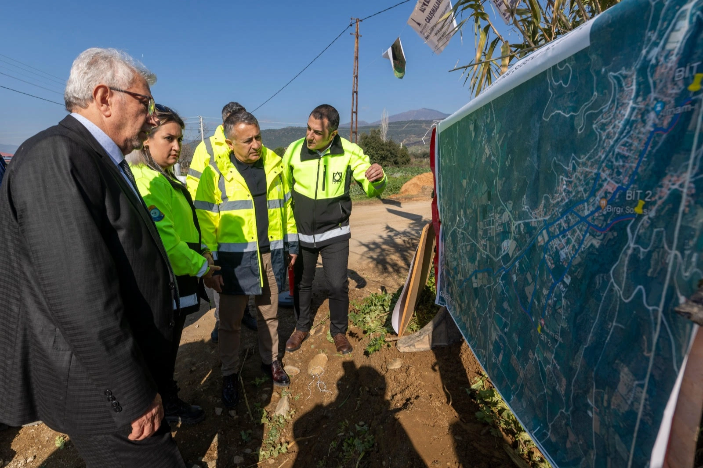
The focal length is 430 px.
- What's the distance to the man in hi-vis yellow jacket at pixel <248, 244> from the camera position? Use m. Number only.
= 2.58
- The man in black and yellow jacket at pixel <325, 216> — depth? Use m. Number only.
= 2.94
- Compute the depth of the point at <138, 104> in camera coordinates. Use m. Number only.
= 1.56
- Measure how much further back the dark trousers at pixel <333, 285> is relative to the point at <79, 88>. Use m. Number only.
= 1.62
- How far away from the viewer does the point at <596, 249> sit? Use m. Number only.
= 1.20
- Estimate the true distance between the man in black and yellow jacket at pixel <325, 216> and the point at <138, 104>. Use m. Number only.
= 1.55
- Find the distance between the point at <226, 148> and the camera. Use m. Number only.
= 2.55
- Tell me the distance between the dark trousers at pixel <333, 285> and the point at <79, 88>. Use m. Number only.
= 1.98
